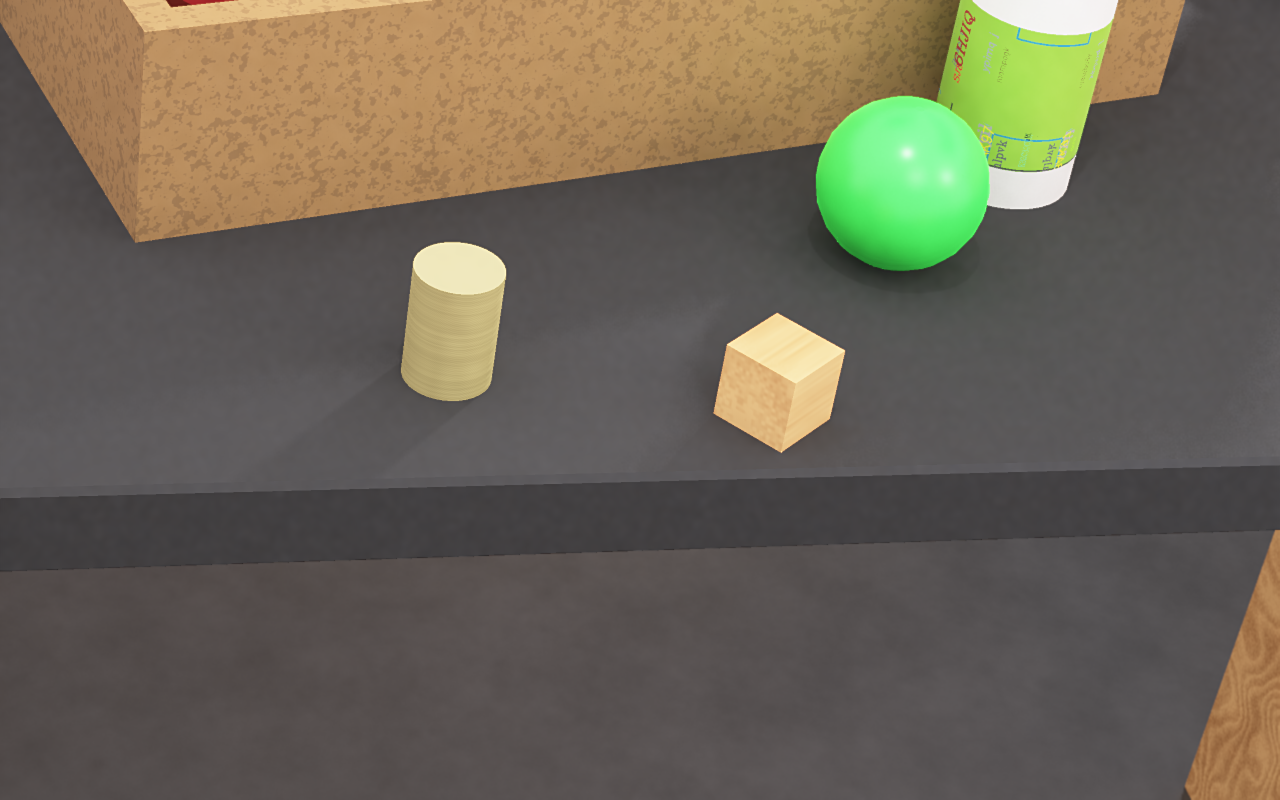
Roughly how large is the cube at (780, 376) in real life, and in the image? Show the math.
Physical size ≈ 3.5 cm
Endpoints: (749, 433), (806, 330)
Apparent size = √((806 - 749)² + (433 - 330)²) = 118 px
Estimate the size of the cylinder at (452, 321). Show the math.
Physical size ≈ 4.6 cm
Endpoints: (443, 399), (462, 243)
Apparent size = √((462 - 443)² + (399 - 243)²) = 157 px
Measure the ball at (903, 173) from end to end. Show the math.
Physical size ≈ 5.6 cm
Endpoints: (903, 96), (903, 270)
Apparent size = 270 - 96 = 174 px
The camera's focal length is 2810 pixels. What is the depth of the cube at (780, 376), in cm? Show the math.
Distance = focal length · physical size / apparent size = 2810 · 3.5 / 118 = 83.3 cm
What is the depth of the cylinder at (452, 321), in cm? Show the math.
Distance = focal length · physical size / apparent size = 2810 · 4.6 / 157 = 82.3 cm
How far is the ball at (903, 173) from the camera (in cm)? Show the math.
Distance = focal length · physical size / apparent size = 2810 · 5.6 / 174 = 90.4 cm
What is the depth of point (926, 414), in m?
0.864
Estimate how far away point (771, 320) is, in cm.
84.8
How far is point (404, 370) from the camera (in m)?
0.838
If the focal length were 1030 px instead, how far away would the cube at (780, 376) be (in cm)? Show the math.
Distance = focal length · physical size / apparent size = 1030 · 3.5 / 118 = 30.6 cm
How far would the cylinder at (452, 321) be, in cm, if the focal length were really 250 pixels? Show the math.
Distance = focal length · physical size / apparent size = 250 · 4.6 / 157 = 7.3 cm
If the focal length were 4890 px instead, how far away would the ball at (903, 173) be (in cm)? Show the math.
Distance = focal length · physical size / apparent size = 4890 · 5.6 / 174 = 157.4 cm
